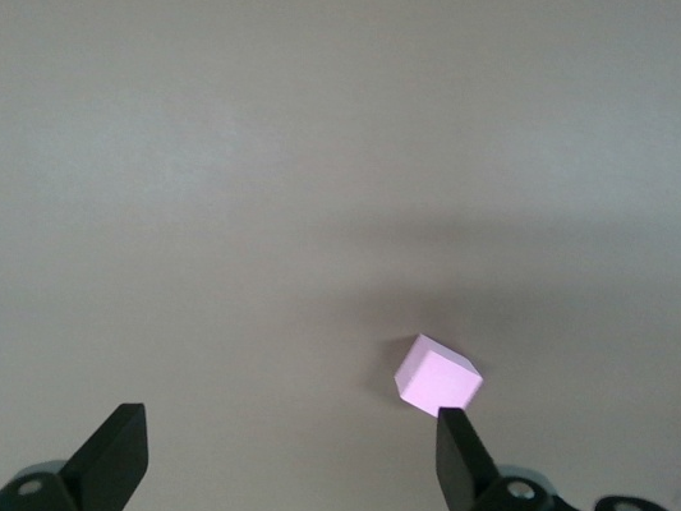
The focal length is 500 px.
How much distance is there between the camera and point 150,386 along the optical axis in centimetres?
56.6

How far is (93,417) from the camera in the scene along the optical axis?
568 mm

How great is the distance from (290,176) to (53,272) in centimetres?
28.9

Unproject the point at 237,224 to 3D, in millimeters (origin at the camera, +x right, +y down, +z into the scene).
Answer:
(-115, -35, 547)

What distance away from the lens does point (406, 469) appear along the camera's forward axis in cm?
59.5

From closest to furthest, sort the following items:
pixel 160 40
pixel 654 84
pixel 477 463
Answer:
pixel 477 463, pixel 160 40, pixel 654 84

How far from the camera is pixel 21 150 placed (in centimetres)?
52.5

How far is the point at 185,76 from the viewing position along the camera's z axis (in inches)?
20.64

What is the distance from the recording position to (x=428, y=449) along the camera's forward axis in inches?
23.35

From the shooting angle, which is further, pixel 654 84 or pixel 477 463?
pixel 654 84

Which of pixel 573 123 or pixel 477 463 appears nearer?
pixel 477 463

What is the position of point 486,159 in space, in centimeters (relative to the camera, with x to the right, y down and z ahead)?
(16.1, -10.7, 55.2)

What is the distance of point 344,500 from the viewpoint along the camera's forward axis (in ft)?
1.956

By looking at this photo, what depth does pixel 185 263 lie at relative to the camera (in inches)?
21.67

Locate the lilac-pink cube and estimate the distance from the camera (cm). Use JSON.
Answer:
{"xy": [436, 376], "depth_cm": 51.7}

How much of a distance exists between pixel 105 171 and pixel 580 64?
53.5 centimetres

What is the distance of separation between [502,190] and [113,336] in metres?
0.471

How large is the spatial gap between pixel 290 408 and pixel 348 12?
447mm
